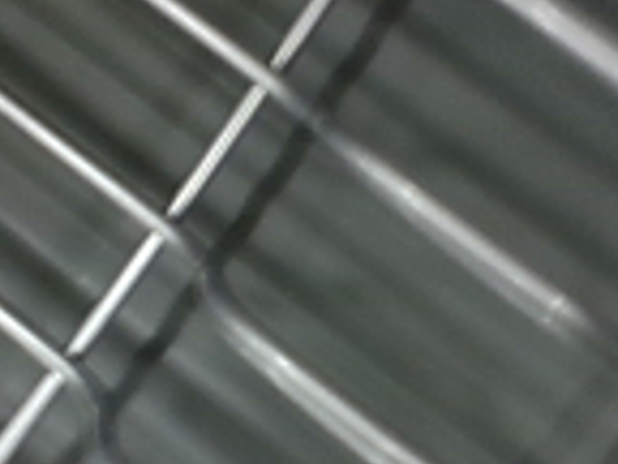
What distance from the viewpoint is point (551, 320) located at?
231 millimetres

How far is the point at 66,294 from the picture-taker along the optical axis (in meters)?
0.254

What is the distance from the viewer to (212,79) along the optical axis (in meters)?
0.250

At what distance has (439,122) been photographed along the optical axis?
237 mm

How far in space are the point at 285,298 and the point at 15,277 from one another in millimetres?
55

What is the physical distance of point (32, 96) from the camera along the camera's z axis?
25.9cm

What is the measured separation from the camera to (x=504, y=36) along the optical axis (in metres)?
0.234

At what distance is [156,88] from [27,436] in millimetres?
71

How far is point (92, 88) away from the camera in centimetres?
25.6

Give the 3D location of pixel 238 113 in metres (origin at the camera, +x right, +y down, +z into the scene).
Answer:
(-0.012, -0.021, 0.233)

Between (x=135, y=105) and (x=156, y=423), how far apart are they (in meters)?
0.061

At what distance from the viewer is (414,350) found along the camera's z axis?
236 millimetres

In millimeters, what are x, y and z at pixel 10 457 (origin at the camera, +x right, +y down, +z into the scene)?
(-58, 44, 252)

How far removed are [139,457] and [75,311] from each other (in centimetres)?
3.1

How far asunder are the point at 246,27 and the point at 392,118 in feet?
0.110

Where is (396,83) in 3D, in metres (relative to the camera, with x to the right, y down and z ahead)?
(0.016, -0.027, 0.239)

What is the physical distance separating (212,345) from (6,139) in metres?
0.059

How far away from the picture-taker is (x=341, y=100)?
0.241 meters
